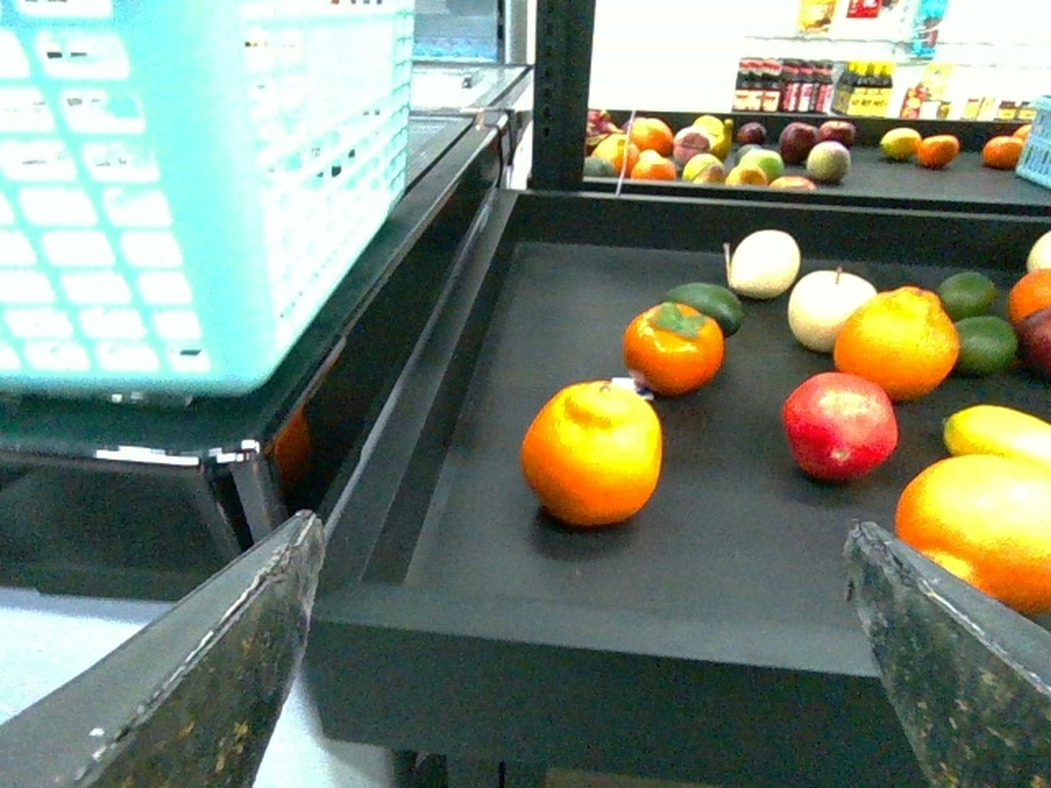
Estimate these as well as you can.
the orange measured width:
10.0 cm
